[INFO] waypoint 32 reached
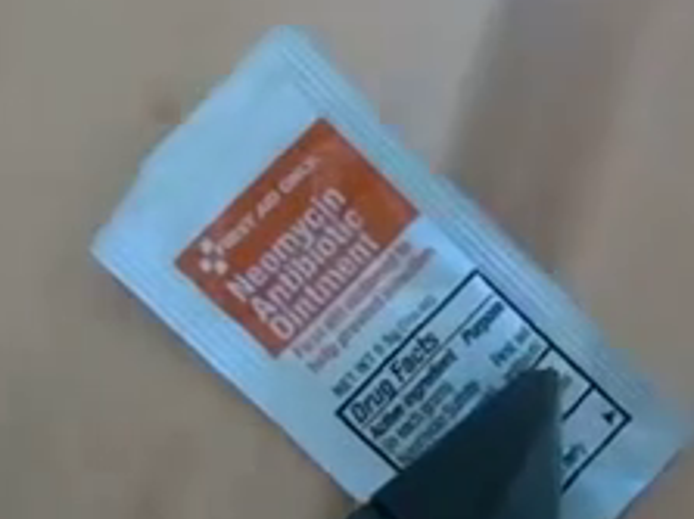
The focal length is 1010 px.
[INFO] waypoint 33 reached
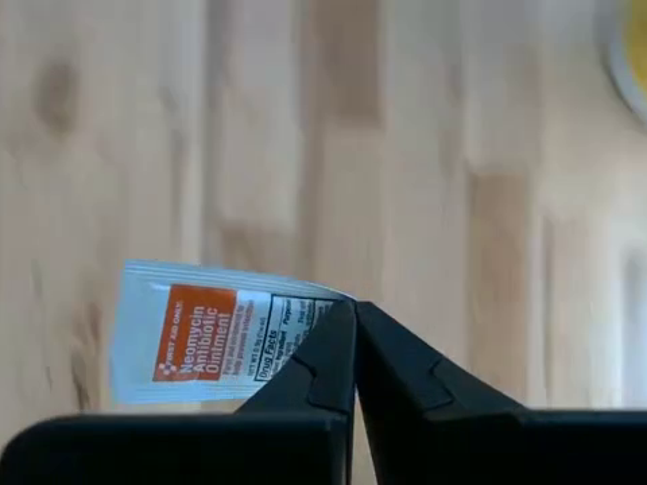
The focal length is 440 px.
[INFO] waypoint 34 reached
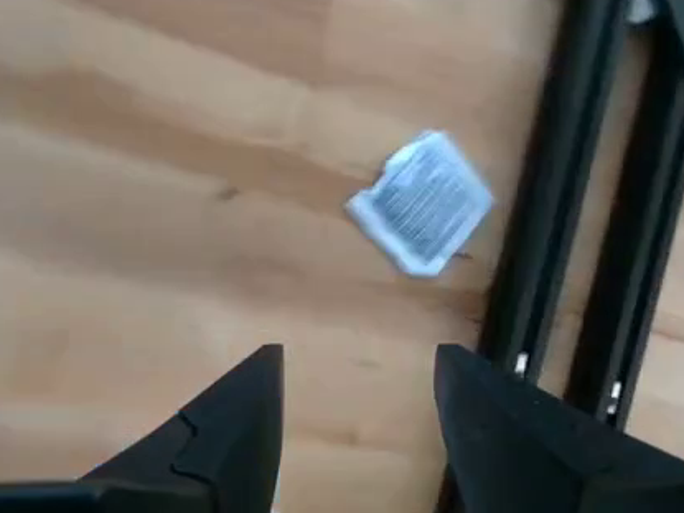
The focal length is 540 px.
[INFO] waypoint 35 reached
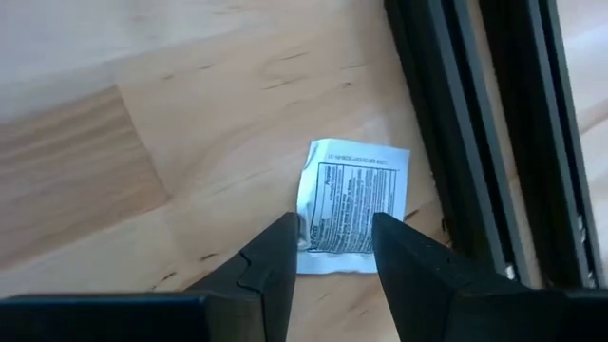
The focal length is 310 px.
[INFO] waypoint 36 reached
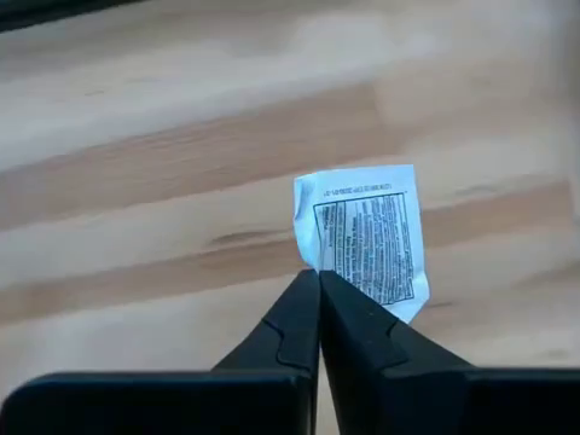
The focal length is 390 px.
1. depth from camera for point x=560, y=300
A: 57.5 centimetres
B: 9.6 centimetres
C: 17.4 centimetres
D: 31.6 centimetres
C
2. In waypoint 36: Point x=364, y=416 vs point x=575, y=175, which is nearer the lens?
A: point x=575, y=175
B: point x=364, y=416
B
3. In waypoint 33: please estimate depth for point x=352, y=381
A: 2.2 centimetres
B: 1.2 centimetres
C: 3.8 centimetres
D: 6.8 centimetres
D
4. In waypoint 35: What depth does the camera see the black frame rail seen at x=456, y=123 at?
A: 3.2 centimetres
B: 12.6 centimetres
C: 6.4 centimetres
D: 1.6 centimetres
B
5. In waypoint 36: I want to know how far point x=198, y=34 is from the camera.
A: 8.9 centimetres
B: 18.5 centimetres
B
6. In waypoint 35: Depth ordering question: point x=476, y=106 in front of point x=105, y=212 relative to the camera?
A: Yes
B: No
B
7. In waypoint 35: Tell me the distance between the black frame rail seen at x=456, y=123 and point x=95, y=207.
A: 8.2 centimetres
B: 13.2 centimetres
B
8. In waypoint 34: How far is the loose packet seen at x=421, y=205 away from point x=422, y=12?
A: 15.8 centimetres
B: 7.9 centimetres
B
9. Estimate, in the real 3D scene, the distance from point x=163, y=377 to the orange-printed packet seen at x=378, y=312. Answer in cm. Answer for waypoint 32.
2.0 centimetres
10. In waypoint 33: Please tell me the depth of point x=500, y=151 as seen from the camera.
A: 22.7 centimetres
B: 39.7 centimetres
A
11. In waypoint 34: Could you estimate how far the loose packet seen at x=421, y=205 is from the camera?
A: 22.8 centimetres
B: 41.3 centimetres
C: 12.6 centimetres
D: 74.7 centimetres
A
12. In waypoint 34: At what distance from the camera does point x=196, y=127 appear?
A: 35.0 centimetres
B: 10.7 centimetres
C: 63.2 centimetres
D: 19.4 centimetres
D
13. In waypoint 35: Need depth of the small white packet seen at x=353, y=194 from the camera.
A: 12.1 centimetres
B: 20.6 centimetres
A
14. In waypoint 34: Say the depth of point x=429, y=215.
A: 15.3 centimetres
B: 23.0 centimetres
B
